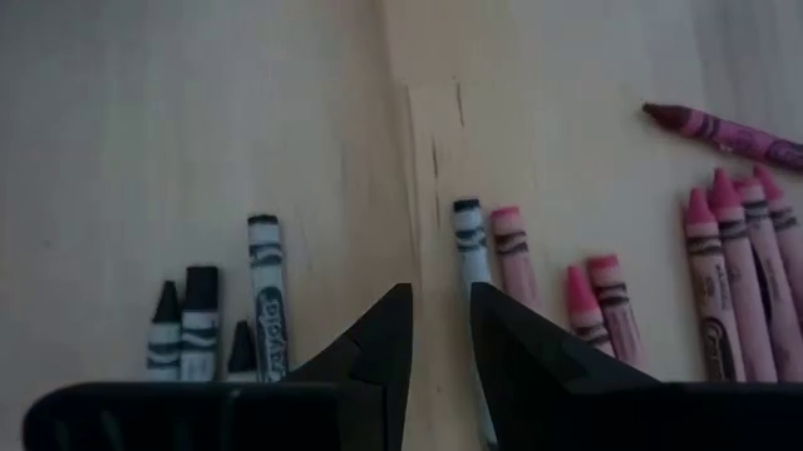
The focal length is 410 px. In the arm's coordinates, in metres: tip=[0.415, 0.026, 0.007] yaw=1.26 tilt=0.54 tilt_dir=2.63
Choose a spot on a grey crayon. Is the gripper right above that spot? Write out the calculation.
Grey crayon: at (473, 244)
Where the gripper would land: (435, 296)
Gap right in the picture ≈ 0.012 m
Gap up in the picture ≈ 0.015 m
Picture right, in the arm's axes = (cos(yaw), sin(yaw)) = (cos(1.26), sin(1.26)) = (0.306, 0.952)
Picture up, in the arm's axes = (-sin(yaw), cos(yaw)) = (-0.952, 0.306)
Move = gap right × picture right + gap up × picture up = 0.012 × (0.306, 0.952) + 0.015 × (-0.952, 0.306) = (-0.011, 0.016) m
Target = tip + move = (0.415, 0.026) + (-0.011, 0.016) = (0.404, 0.042) m
Length of the move = √((-0.011)² + 0.016²) = 0.019 m
Lined up (within 0.02 m)? 0.019 < 0.02, so yes
